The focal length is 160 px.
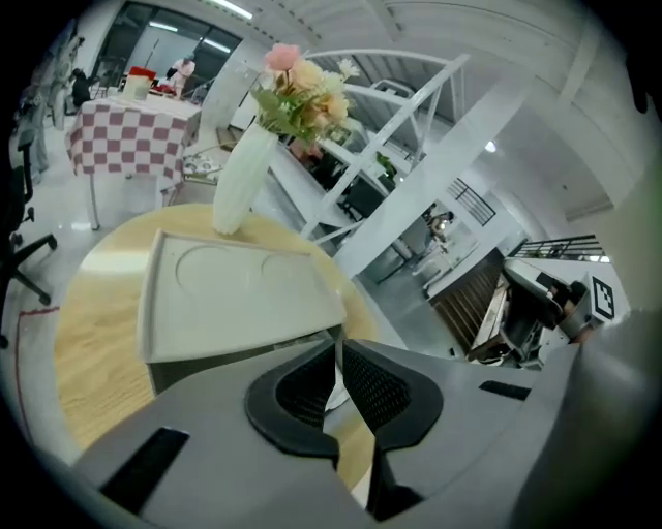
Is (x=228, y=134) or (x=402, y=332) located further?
(x=228, y=134)

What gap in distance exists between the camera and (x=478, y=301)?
9.138 feet

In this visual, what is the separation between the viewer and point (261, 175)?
22.4 cm

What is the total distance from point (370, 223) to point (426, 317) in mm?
1719

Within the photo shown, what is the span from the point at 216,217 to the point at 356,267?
1.170 m

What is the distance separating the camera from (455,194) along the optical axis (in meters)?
4.857

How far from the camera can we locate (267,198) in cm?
158.7

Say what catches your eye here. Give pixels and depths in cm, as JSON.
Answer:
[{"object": "lid", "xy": [233, 293], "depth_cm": 15.7}, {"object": "vase", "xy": [239, 182], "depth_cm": 21.6}]

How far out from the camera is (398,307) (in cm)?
162.0

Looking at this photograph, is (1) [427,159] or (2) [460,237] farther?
(2) [460,237]

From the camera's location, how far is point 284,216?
1.571 metres

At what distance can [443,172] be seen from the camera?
34.02 inches

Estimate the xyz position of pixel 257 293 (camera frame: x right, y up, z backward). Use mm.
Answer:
(-94, -37, -176)

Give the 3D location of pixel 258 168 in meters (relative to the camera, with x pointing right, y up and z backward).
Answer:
(-0.121, 0.149, -0.211)

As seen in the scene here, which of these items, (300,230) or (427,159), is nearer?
(427,159)

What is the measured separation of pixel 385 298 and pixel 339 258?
652 millimetres

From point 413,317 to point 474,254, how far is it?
1952 mm

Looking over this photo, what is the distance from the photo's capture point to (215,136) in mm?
2323
